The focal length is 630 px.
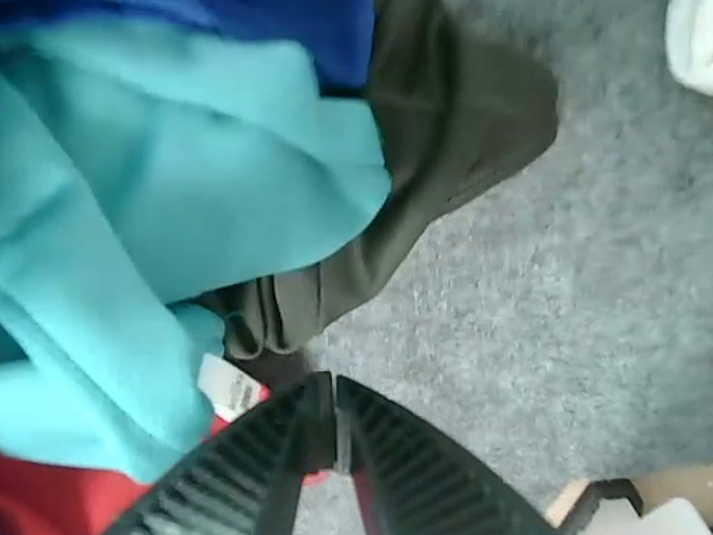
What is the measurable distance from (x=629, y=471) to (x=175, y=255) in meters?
0.183

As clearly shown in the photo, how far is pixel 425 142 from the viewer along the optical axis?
17.4 centimetres

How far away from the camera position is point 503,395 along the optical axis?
0.223m

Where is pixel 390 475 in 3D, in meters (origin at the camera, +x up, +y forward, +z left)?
(-0.033, 0.100, -0.005)

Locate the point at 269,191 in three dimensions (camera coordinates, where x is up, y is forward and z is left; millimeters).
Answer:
(16, 132, 18)

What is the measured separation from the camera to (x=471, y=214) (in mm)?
207

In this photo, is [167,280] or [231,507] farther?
[167,280]

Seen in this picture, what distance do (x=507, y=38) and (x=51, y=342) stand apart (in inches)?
6.01

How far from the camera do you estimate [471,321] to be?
0.714ft

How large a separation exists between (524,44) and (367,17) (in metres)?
0.058

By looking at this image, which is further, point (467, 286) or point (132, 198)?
point (467, 286)

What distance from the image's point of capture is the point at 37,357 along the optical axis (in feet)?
0.319

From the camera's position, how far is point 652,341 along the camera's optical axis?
21.4cm

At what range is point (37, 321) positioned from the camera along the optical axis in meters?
0.098

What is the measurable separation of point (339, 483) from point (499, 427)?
66 millimetres

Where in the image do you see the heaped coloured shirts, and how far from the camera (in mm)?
[132, 198], 119 mm

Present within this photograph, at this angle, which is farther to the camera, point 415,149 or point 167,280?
point 415,149

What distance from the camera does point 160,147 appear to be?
4.72 inches
